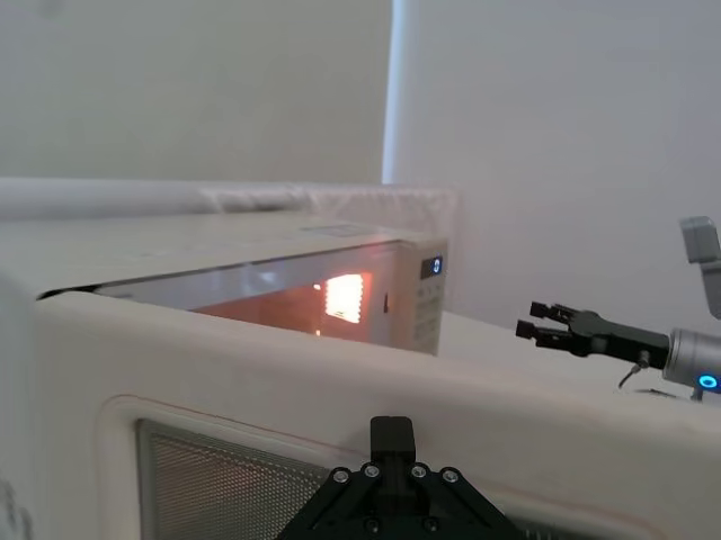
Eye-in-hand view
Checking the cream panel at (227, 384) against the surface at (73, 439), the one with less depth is the cream panel at (227, 384).
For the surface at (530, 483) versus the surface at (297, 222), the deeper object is the surface at (297, 222).
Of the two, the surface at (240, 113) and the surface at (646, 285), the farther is the surface at (646, 285).
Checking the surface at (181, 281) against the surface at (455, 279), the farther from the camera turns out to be the surface at (455, 279).
